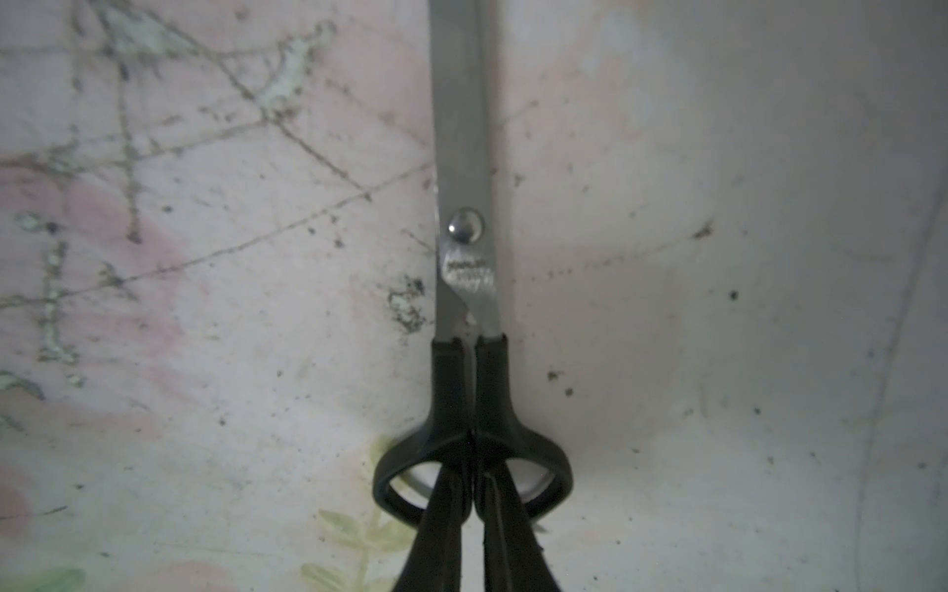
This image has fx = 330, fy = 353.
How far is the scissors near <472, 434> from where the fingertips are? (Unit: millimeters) 18 mm
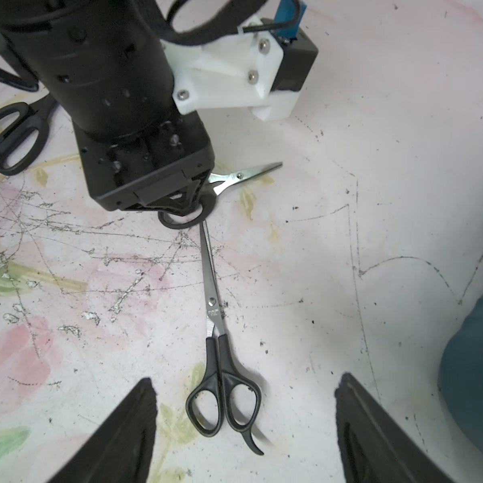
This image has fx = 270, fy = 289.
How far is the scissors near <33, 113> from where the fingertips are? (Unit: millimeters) 335 mm
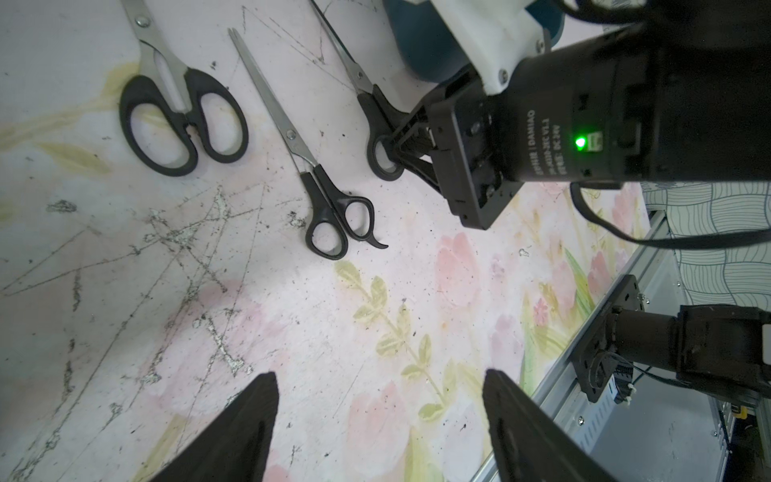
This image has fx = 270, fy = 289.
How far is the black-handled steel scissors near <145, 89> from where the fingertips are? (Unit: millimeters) 182 mm
